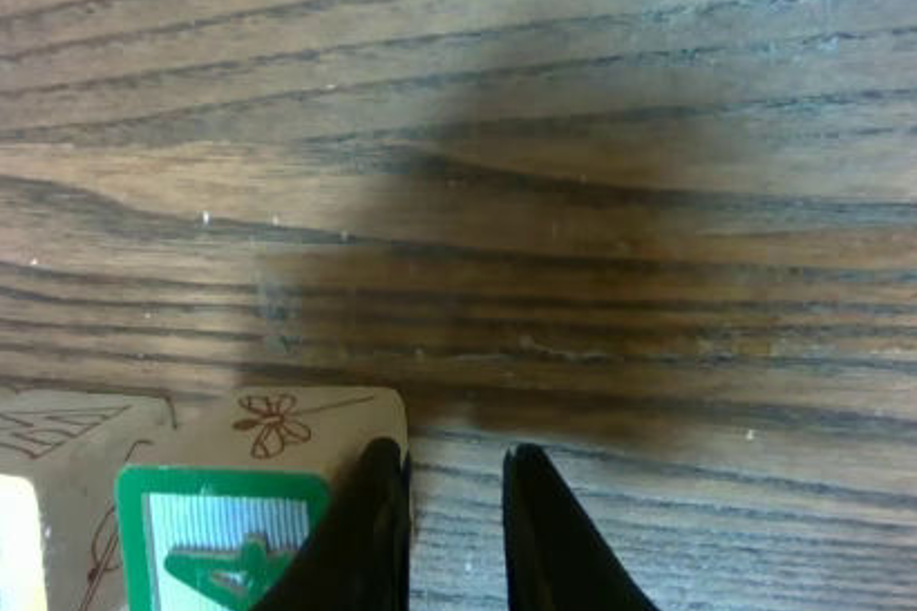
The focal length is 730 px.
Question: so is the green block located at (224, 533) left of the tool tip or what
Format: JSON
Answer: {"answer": true}

